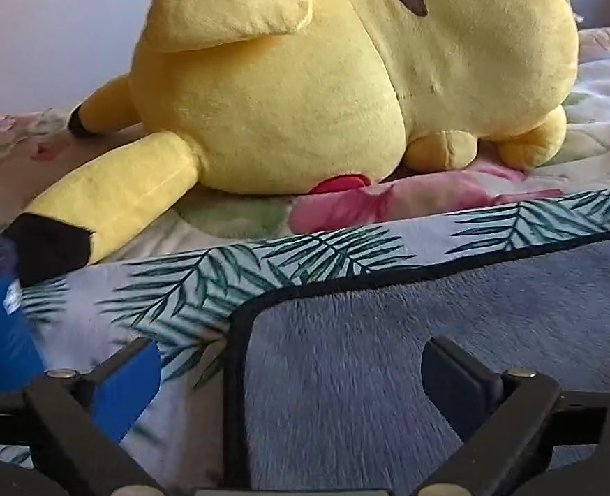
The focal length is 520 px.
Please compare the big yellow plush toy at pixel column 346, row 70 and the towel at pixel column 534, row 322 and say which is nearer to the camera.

towel

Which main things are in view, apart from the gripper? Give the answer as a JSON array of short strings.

["yellow plush toy", "grey cloth with a dark border", "white fabric with green leaf print", "floral bedding", "blue object at the left edge"]

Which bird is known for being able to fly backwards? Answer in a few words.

The hummingbird

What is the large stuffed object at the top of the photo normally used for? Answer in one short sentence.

It is normally used for cuddling, playing with or decorating a room.

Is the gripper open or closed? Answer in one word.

Open

